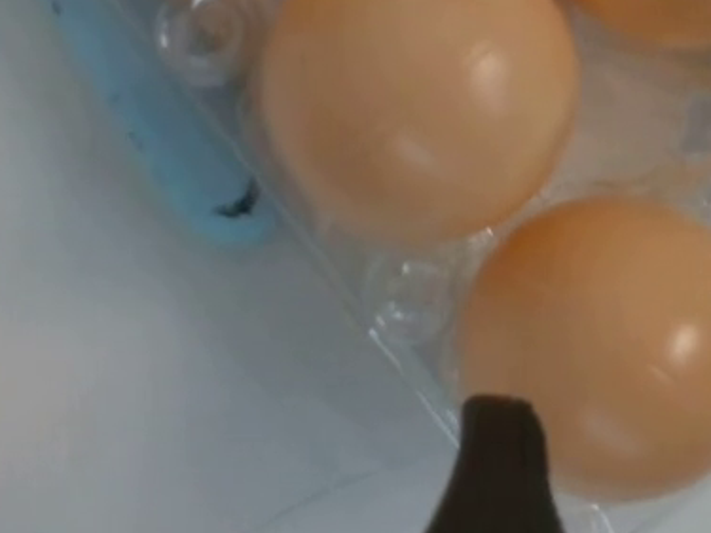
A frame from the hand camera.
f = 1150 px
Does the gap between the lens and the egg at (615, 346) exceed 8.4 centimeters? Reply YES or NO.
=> YES.
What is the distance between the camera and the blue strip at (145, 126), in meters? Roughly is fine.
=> Roughly 0.20 meters from the viewpoint.
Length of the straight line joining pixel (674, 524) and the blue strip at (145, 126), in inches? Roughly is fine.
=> Somewhere around 5 inches.
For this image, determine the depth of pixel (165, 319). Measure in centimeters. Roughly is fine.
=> Somewhere near 22 centimeters.
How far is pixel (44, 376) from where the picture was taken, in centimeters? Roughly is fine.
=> Approximately 22 centimeters.
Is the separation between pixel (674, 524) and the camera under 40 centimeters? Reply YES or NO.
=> YES.
